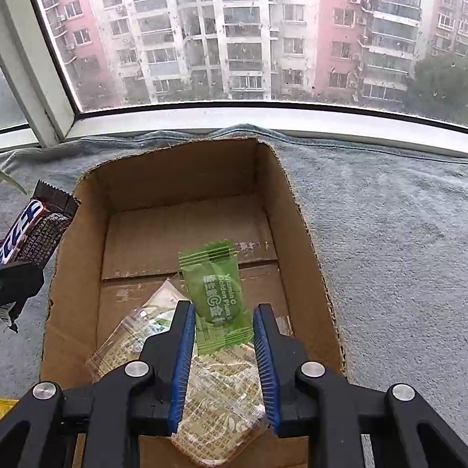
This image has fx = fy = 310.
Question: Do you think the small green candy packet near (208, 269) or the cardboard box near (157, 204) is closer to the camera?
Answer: The small green candy packet sits closer.

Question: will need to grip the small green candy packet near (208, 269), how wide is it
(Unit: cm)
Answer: 2.0cm, roughly.

